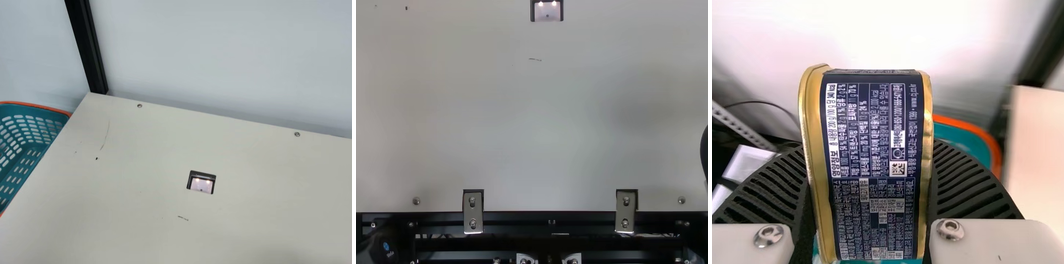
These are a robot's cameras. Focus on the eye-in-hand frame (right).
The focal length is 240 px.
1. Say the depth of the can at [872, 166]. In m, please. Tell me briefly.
Close to 0.094 m.
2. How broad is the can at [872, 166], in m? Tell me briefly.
The can at [872, 166]: about 0.048 m.
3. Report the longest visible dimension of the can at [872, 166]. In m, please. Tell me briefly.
It's 0.084 m long.
